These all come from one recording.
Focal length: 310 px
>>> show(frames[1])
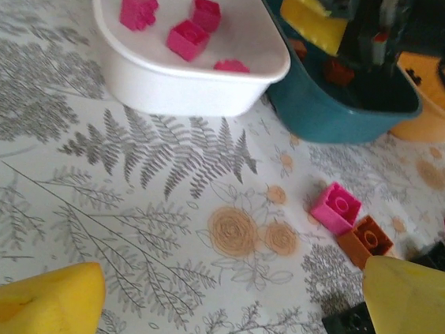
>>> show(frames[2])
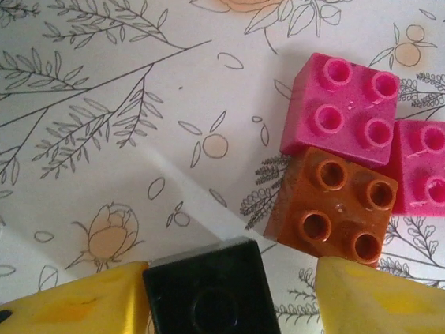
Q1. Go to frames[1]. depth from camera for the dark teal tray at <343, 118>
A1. ~0.27 metres

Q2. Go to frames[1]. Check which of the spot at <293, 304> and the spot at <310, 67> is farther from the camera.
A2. The spot at <310, 67>

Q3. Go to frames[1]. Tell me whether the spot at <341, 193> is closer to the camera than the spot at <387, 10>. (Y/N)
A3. N

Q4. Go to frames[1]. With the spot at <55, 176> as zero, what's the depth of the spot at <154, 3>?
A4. ~0.10 metres

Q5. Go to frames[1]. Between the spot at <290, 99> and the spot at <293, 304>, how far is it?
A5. ~0.18 metres

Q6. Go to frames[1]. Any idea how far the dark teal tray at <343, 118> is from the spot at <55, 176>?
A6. ~0.24 metres

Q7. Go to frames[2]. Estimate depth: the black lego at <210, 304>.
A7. ~0.08 metres

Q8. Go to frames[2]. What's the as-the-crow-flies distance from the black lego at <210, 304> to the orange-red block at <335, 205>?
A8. ~0.05 metres

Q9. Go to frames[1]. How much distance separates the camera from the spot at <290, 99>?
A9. ~0.30 metres

